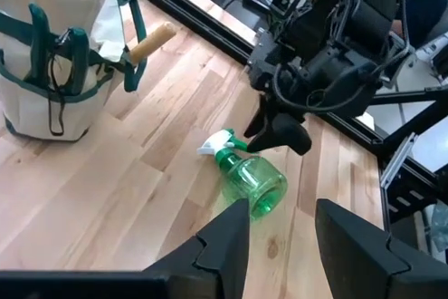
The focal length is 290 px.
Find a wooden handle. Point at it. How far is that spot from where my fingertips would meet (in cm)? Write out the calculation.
Where the fingertips would meet: at (283, 216), depth ≈ 11.0 cm
Wooden handle: at (165, 32), depth ≈ 32.4 cm
Forward = object depth − fingertip depth = 32.4 − 11.0 = 21.4 cm
Right of the fingertips ≈ -11.2 cm
Down from the fingertips ≈ -16.7 cm
Straight-line distance = √(forward² + right² + down²) = √(21.4² + (-11.2)² + (-16.7)²) = 29.4 cm
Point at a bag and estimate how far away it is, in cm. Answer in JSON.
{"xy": [46, 49], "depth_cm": 26.6}
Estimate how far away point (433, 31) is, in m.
2.260
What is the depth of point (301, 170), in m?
0.595
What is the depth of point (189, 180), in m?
0.441
